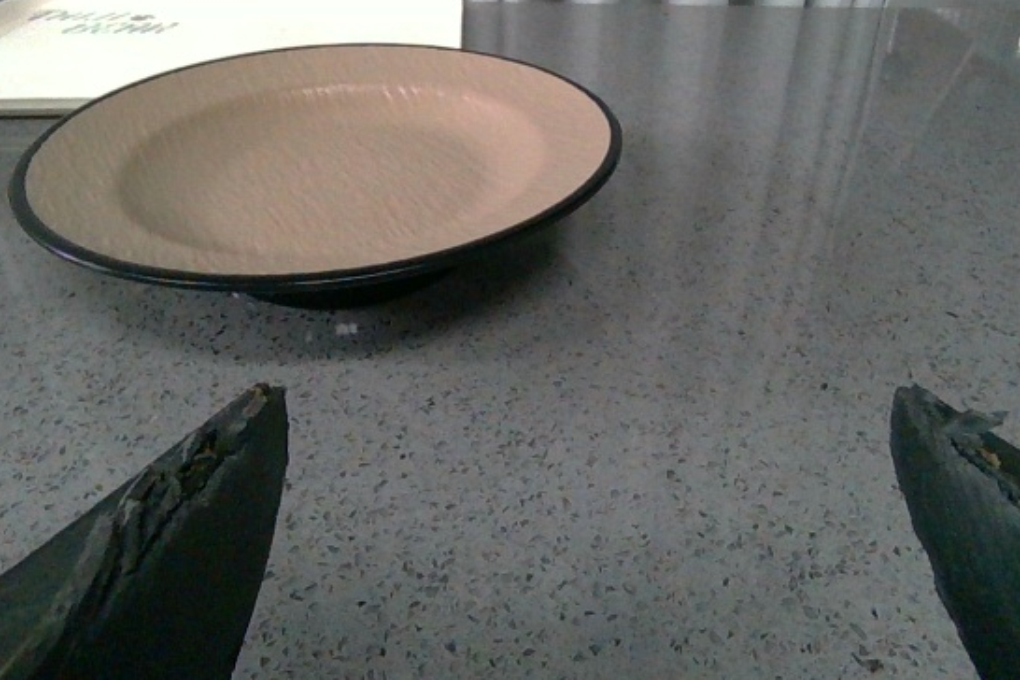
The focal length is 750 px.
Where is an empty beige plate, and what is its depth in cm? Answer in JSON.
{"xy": [316, 157], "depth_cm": 33.0}
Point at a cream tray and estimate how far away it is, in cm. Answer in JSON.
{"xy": [27, 64], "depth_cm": 50.7}
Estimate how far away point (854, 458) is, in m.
0.21
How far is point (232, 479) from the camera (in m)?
0.08
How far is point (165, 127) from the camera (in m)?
0.31
